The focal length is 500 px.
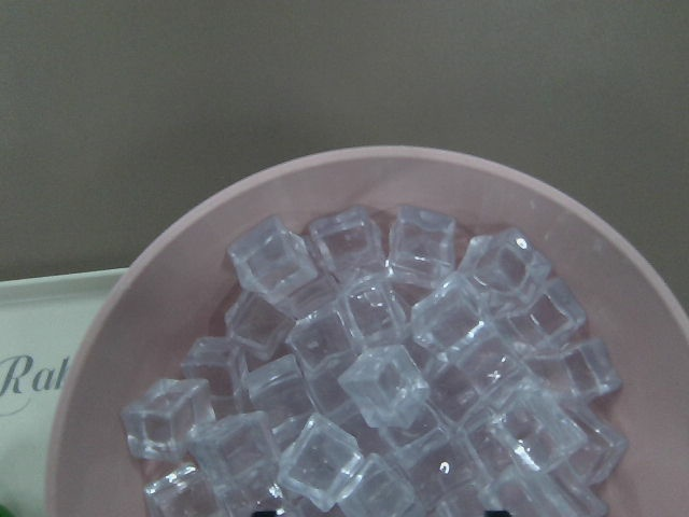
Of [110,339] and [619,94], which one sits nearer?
[110,339]

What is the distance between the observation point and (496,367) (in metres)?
0.184

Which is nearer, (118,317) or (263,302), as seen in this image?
(118,317)

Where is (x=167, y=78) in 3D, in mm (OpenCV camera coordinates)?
(-90, -93, 254)

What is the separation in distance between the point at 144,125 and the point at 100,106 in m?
0.025

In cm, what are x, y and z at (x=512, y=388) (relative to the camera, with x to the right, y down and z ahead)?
(6.1, 4.6, 18.3)

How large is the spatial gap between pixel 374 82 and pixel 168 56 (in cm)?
10.5

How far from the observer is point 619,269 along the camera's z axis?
0.155m

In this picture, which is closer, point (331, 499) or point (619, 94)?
point (331, 499)

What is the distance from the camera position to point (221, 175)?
251 millimetres

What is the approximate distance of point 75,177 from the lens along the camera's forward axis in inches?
9.81

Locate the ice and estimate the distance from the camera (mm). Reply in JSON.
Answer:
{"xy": [382, 381], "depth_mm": 177}

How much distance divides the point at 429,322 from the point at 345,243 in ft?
0.142

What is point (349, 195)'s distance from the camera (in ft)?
0.583

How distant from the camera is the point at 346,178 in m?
0.162

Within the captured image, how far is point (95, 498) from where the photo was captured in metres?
0.157

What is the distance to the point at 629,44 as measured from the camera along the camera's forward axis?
25.9 cm

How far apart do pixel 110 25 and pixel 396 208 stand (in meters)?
0.184
